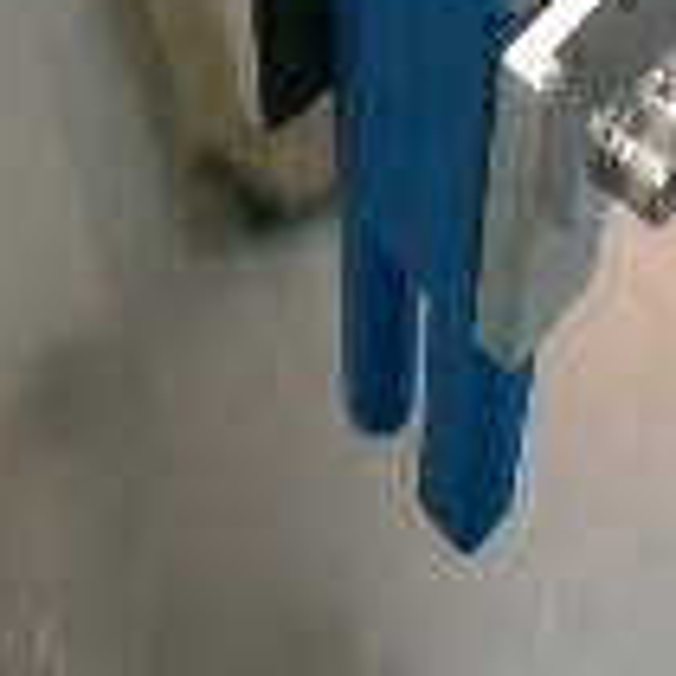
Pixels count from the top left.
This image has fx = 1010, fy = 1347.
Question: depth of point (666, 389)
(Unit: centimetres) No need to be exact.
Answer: That's 28 centimetres.

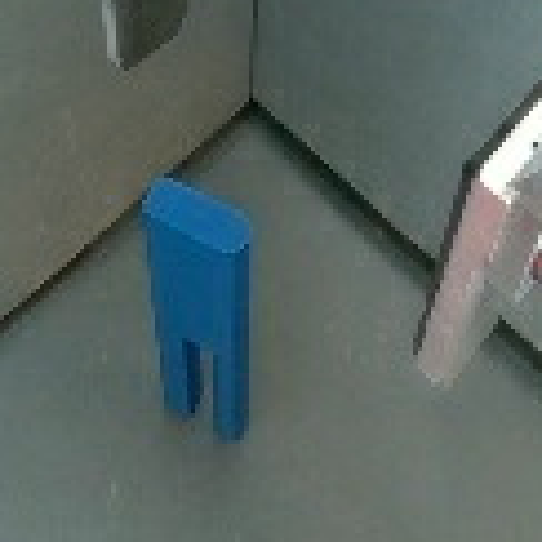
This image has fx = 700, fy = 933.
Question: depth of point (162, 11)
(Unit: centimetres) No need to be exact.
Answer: That's 14 centimetres.

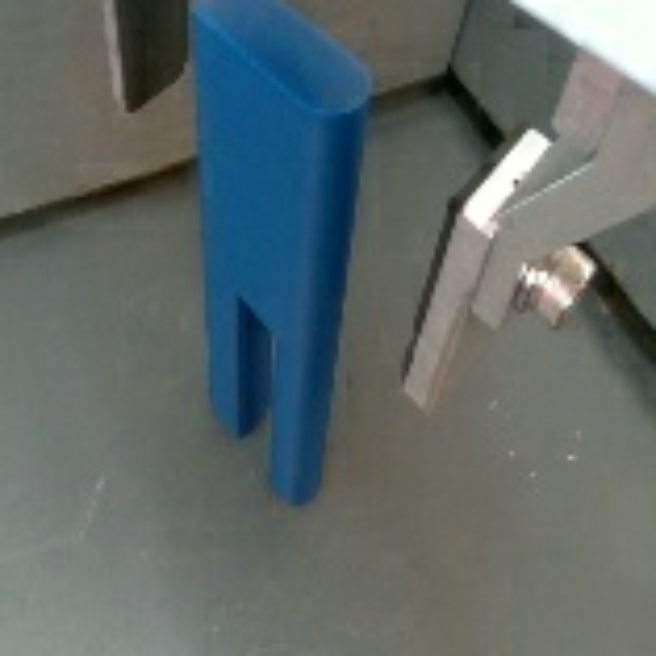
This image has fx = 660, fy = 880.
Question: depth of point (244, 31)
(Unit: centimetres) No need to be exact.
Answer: That's 12 centimetres.

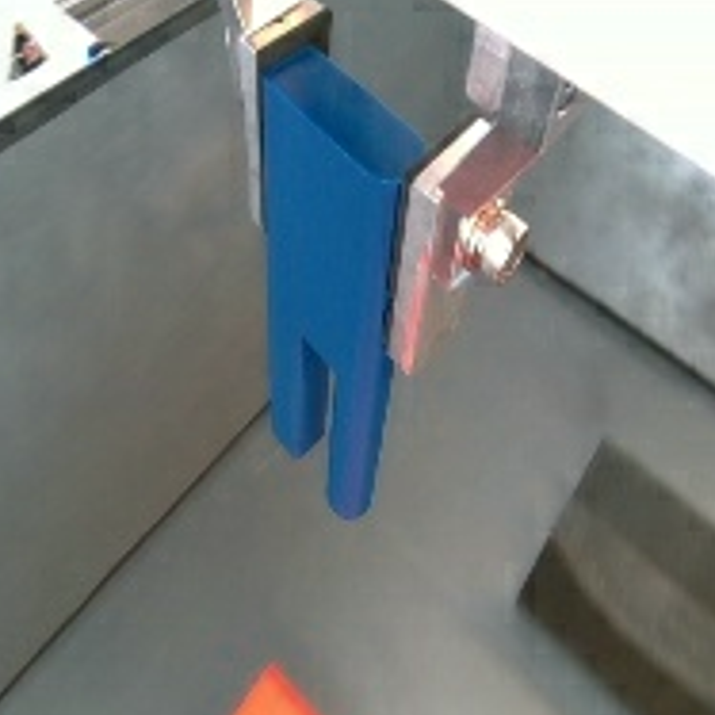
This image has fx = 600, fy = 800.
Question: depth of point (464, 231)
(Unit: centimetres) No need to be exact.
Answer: That's 11 centimetres.

